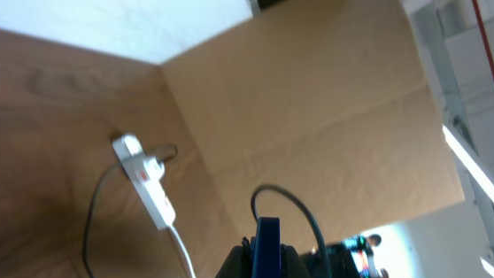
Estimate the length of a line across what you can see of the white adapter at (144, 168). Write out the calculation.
Actual size ≈ 20.9 cm
Edges: (125, 135), (174, 220)
Apparent size = √((174 - 125)² + (220 - 135)²) = 98 px
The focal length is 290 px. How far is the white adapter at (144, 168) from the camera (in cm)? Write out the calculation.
Depth = focal length × actual size / apparent size = 290 × 20.9 / 98 = 61.8 cm
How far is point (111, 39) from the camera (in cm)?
63.0
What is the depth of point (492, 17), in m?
2.41
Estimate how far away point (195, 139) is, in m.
1.00
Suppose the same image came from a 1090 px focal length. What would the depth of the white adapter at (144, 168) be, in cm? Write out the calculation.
Depth = focal length × actual size / apparent size = 1090 × 20.9 / 98 = 232.5 cm
